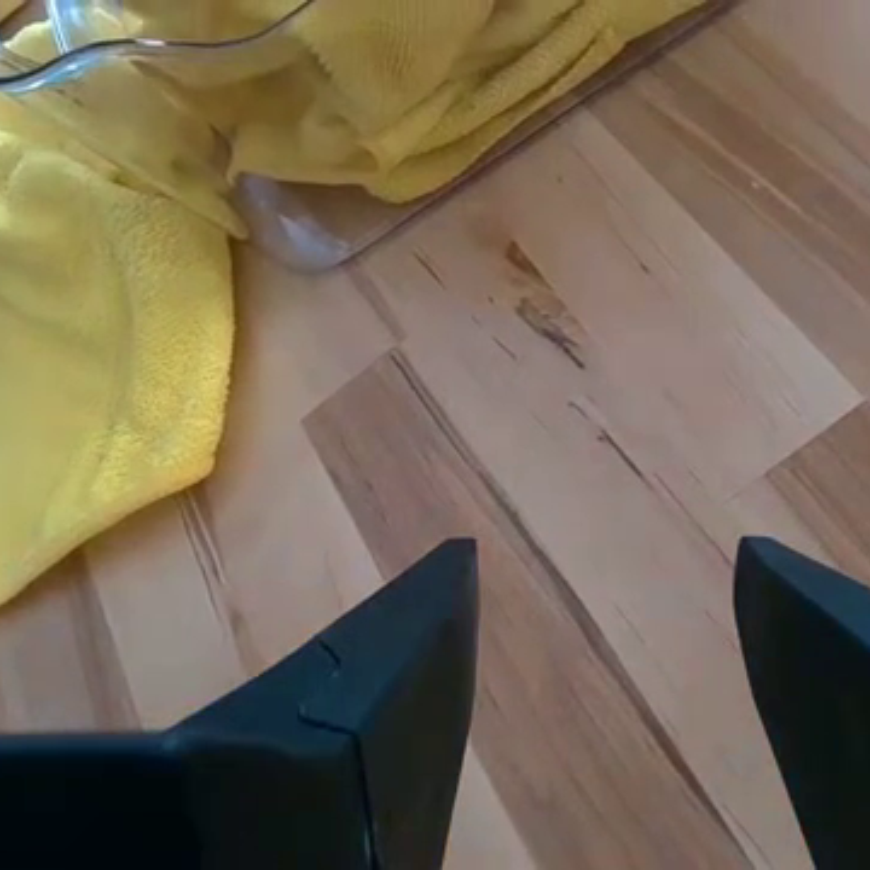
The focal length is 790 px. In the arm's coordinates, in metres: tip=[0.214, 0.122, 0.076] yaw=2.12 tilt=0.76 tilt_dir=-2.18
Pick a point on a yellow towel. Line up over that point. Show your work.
Yellow towel: at (42, 291)
Where the gripper would land: (718, 627)
Error right in the picture ~ -0.216 m
Error up in the picture ~ 0.116 m
Picture right, in the arm's axes = (cos(yaw), sin(yaw)) = (cos(2.12), sin(2.12)) = (-0.522, 0.853)
Picture up, in the arm's axes = (-sin(yaw), cos(yaw)) = (-0.853, -0.522)
Move = error right * picture right + error up * picture up = -0.216 * (-0.522, 0.853) + 0.116 * (-0.853, -0.522) = (0.014, -0.245) m
New position = tip + move = (0.214, 0.122) + (0.014, -0.245) = (0.228, -0.123) m
Length of the move = sqrt(0.014**2 + (-0.245)**2) = 0.245 m
Lined up before the move (within 0.02 m)? 0.245 >= 0.02, so no
